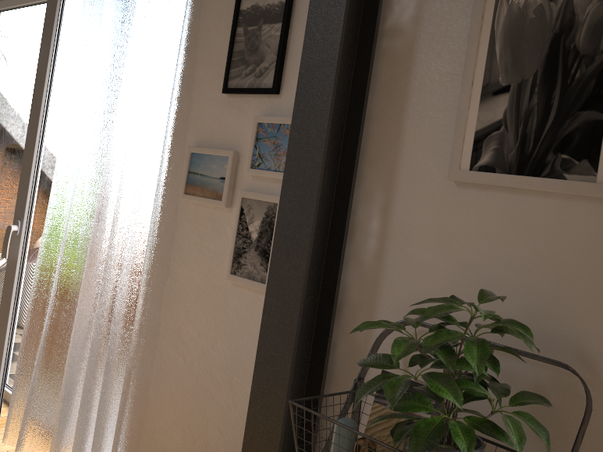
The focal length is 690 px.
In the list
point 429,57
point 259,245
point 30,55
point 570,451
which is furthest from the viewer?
point 30,55

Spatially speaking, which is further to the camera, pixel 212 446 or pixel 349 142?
pixel 212 446

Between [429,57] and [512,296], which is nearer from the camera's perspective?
[512,296]

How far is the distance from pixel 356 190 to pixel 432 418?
74cm

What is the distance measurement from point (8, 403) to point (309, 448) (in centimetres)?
159

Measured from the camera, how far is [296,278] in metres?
1.74

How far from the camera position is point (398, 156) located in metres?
1.76

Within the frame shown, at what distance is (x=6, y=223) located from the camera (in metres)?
3.99

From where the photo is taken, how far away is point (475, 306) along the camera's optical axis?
1270 mm

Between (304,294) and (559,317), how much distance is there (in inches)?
23.6

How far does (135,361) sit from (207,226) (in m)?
0.54

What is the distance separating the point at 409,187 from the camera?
1728 millimetres

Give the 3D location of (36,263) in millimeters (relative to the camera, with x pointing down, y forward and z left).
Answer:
(150, 2774, 1059)

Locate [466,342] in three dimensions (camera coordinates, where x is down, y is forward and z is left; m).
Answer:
(0.20, 1.22, -0.29)

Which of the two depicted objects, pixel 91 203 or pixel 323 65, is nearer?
pixel 323 65

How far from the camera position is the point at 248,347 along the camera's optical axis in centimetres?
210

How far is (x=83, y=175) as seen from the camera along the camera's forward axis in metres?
2.66

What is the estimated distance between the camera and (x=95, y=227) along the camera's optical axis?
2606 millimetres

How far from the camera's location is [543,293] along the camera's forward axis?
147 centimetres

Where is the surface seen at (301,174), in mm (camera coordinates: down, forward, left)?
(-130, 1754, 0)

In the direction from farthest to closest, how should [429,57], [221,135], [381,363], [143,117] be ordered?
[143,117], [221,135], [429,57], [381,363]

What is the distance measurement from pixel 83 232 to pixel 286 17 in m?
1.21

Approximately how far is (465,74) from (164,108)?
1228 mm
